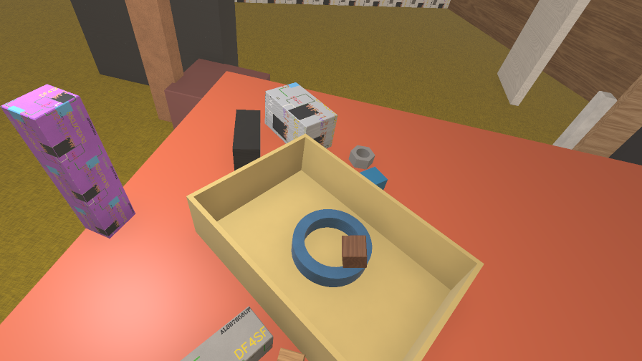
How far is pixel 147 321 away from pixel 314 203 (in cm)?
26.0

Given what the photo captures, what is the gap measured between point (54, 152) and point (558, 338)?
1.984ft

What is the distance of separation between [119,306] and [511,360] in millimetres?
456

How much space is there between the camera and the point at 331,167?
0.47 meters

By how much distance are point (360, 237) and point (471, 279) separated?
131mm

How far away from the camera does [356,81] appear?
2.37m

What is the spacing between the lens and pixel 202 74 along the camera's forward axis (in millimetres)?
1662

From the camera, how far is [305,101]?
1.826ft

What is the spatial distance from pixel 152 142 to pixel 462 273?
1661 millimetres

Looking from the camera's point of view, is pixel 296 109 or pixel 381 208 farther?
pixel 296 109

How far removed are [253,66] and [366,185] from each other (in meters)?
2.13

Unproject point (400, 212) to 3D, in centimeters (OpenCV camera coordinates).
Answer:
(10.5, 4.2, 41.6)

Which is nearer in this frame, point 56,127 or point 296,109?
point 56,127

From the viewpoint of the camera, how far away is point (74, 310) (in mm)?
344

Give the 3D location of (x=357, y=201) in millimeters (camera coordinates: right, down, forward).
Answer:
(55, 31, 468)

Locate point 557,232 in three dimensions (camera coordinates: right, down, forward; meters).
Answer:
(0.390, 0.086, 0.520)

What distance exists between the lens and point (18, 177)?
54.16 inches

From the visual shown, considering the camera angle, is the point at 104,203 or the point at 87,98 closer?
the point at 104,203

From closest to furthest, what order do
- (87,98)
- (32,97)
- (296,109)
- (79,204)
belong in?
(32,97) → (79,204) → (296,109) → (87,98)

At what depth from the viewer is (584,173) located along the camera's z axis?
2.106 feet

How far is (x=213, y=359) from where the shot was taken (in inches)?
11.69

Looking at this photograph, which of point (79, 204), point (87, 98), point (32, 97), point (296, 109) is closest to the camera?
point (32, 97)

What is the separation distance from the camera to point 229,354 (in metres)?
0.30
